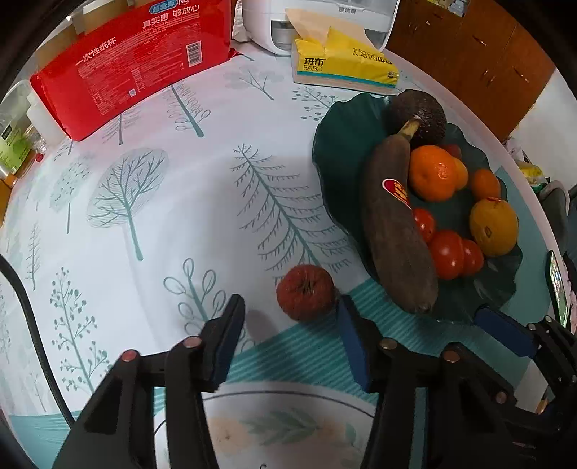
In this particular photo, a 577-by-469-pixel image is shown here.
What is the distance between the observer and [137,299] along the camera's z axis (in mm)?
125

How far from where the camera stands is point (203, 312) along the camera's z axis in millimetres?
126

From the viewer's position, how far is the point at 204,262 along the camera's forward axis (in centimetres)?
13.8

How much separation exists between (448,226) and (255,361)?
7.13 inches

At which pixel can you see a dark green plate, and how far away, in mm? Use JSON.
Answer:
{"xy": [339, 144], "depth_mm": 160}

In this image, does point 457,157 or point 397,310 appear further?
point 457,157

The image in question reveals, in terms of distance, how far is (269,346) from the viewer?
0.401ft

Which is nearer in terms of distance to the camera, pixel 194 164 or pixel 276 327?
pixel 276 327

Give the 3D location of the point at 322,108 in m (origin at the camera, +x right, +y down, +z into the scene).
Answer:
(0.039, -0.147, 0.206)

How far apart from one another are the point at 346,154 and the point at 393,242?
0.09 m

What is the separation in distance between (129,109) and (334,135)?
27.9 cm

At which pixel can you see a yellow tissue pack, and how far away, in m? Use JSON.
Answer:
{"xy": [342, 61], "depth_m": 0.189}

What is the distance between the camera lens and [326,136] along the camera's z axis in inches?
6.05

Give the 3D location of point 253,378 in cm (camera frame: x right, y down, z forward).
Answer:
(-2.0, 8.0, 11.4)

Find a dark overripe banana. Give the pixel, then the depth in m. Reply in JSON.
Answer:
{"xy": [392, 231], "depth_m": 0.104}

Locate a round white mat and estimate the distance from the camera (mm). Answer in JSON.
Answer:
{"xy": [289, 428], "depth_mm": 102}

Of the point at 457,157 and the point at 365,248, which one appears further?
the point at 457,157

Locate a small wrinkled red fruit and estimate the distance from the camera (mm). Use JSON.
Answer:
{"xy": [305, 296], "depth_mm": 109}

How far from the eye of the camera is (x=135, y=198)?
153 mm

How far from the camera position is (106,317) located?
116mm

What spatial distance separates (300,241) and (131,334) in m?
0.14

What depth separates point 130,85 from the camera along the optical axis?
0.17 meters
